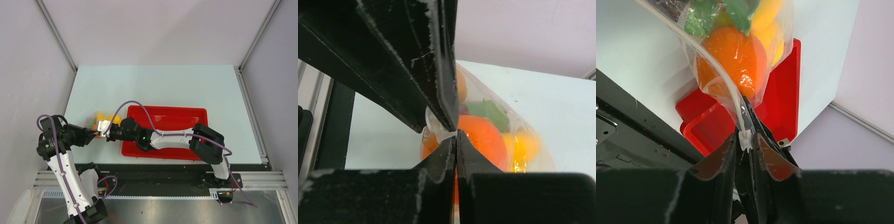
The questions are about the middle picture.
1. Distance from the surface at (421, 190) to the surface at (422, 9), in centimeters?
5.4 cm
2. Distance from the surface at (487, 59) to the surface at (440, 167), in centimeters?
50.0 cm
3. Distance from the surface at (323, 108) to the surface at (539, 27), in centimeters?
47.8 cm
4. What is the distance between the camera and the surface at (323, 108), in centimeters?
33.3 cm
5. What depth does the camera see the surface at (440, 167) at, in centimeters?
8.3 cm
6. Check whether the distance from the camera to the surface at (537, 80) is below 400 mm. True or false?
False
